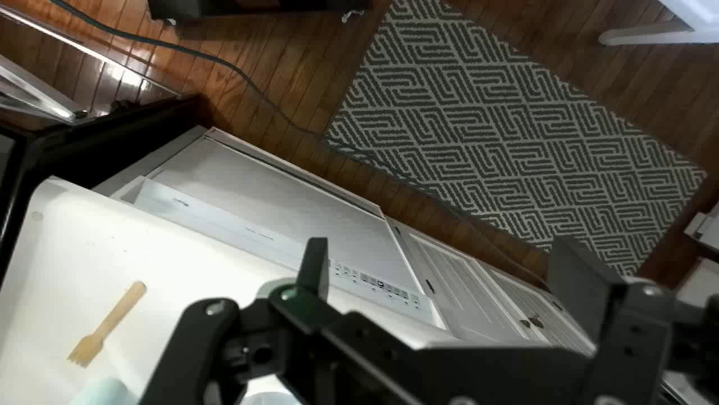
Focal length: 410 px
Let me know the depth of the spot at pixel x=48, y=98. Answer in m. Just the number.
0.59
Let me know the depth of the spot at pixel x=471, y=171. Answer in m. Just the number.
1.49
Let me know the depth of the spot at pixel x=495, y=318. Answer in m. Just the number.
0.97
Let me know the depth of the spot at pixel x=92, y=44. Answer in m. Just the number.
1.29
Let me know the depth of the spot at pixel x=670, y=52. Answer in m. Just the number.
1.42
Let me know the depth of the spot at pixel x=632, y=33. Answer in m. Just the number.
1.30
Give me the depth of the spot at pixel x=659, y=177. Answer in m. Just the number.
1.58
